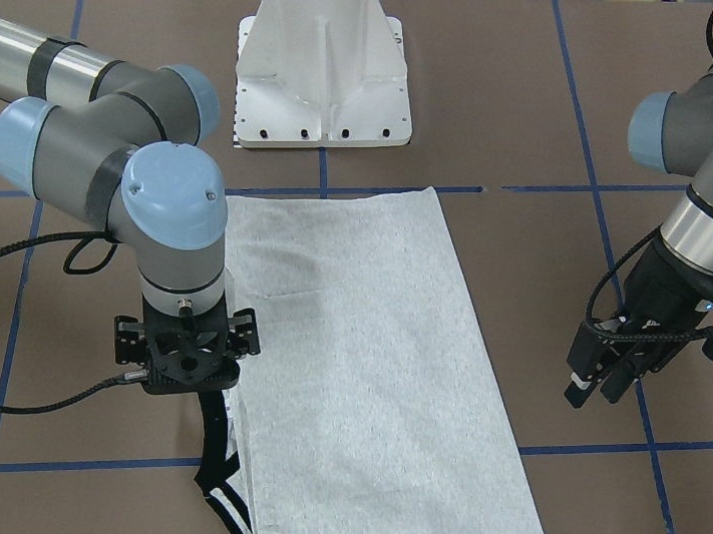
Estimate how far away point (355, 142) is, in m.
1.029
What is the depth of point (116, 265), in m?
0.931
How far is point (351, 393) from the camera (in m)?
0.860
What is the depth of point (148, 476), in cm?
81.4
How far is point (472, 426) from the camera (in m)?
0.850
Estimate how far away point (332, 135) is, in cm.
101.6
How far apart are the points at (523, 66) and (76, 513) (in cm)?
93.8
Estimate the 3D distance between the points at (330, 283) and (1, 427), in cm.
44.2
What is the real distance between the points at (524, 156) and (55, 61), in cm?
66.4
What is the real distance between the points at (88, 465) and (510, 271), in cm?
60.0
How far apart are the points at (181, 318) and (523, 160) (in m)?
0.640
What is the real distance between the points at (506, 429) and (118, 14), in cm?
91.6
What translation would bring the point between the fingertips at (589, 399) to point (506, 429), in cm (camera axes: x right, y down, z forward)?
-5.6, 4.4, 14.3
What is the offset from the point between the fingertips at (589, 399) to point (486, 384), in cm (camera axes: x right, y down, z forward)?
-7.8, -1.1, 16.3
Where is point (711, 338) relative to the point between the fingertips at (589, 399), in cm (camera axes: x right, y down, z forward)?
3.7, -5.5, -18.0
